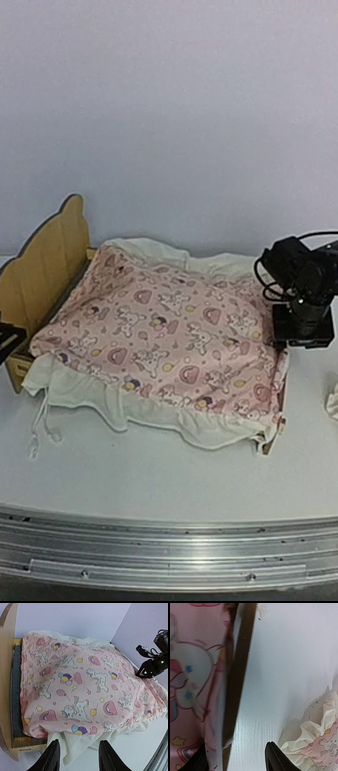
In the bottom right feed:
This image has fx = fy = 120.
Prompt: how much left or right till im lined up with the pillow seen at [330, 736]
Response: right: 6.6 inches

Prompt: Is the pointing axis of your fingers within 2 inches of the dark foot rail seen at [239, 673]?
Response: yes

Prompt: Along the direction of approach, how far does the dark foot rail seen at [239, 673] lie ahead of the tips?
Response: ~4.6 inches

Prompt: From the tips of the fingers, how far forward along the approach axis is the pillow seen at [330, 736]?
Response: ~1.8 inches

